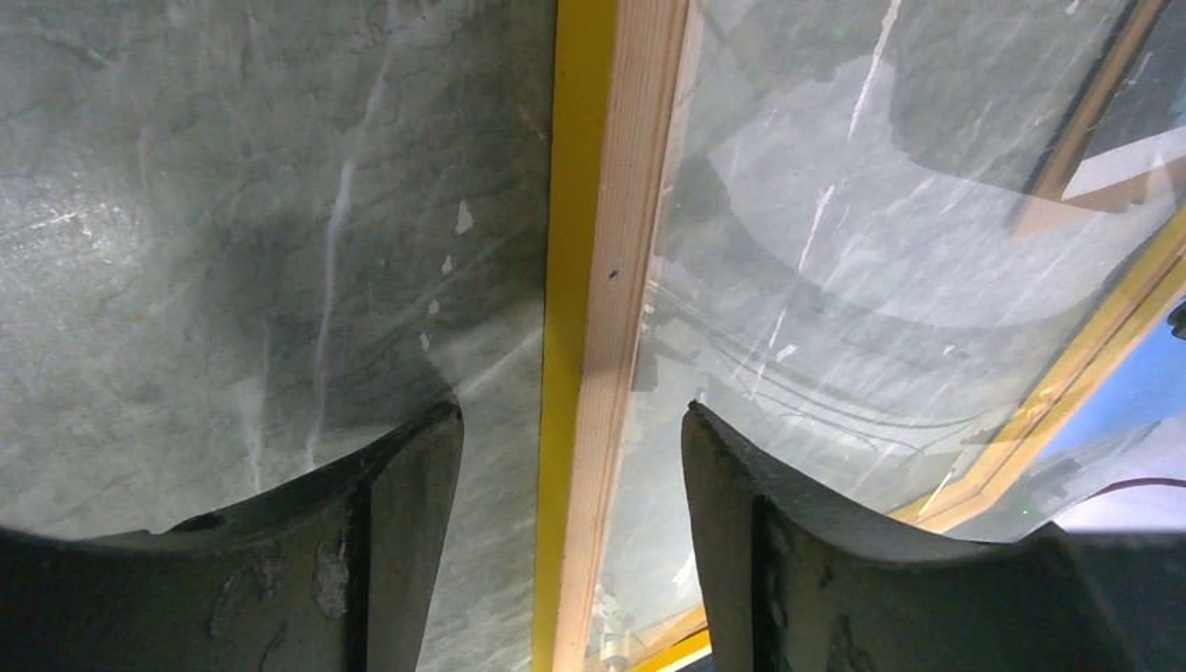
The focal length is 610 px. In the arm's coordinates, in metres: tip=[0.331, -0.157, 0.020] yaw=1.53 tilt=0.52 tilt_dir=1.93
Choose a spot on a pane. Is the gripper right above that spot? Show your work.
Pane: at (908, 294)
Where the gripper would land: (552, 389)
Offset right in the picture ~ 0.143 m
Offset up in the picture ~ -0.018 m (measured in the arm's xy plane; from this camera angle, the point appears above the landing spot)
Picture right, in the arm's axes = (cos(yaw), sin(yaw)) = (cos(1.53), sin(1.53)) = (0.041, 0.999)
Picture up, in the arm's axes = (-sin(yaw), cos(yaw)) = (-0.999, 0.041)
Move = offset right * picture right + offset up * picture up = 0.143 * (0.041, 0.999) + (-0.018) * (-0.999, 0.041) = (0.024, 0.142) m
New position = tip + move = (0.331, -0.157) + (0.024, 0.142) = (0.355, -0.015) m
Length of the move = sqrt(0.024**2 + 0.142**2) = 0.144 m
Lined up (within 0.02 m)? 0.144 >= 0.02, so no
